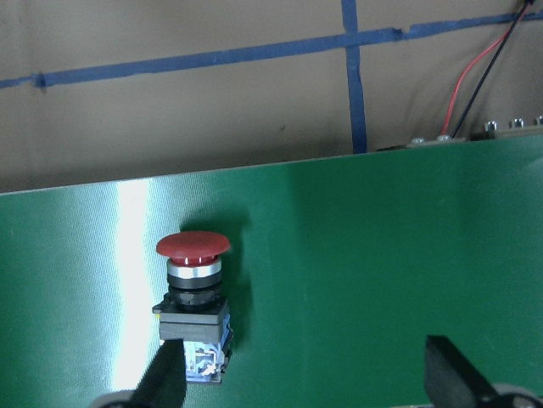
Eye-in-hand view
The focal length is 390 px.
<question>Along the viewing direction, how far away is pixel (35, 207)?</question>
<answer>23.8 centimeters</answer>
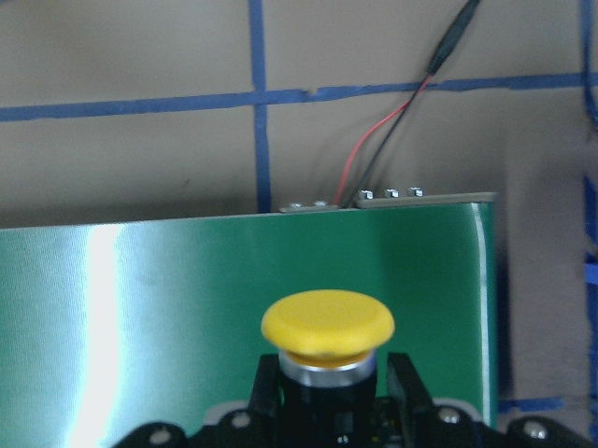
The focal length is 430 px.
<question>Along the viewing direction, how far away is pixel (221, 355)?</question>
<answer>25.5 centimeters</answer>
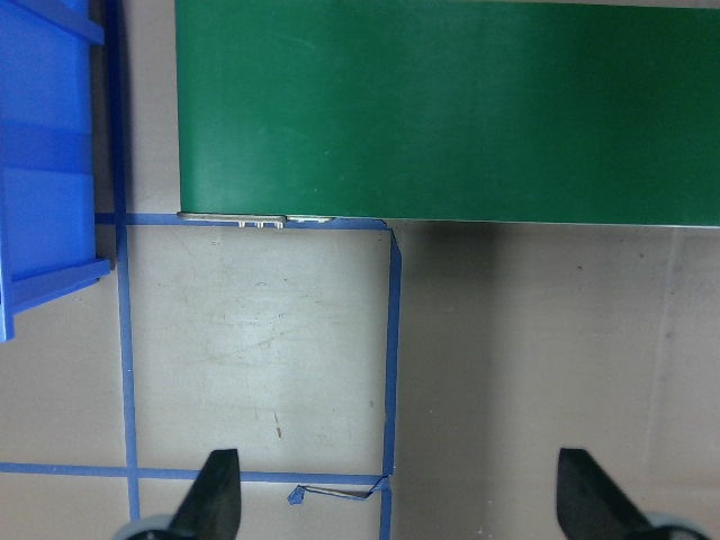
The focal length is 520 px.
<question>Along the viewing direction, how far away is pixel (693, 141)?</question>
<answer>36.8 centimeters</answer>
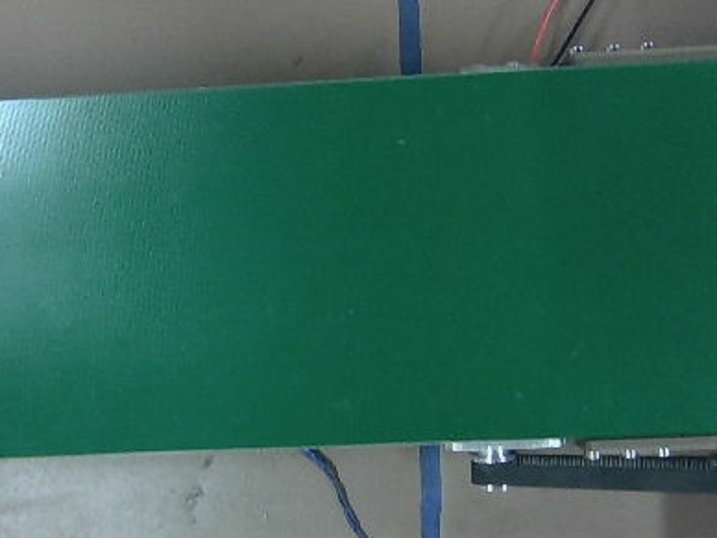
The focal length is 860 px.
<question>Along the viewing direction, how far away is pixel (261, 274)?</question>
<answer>35.8 centimeters</answer>
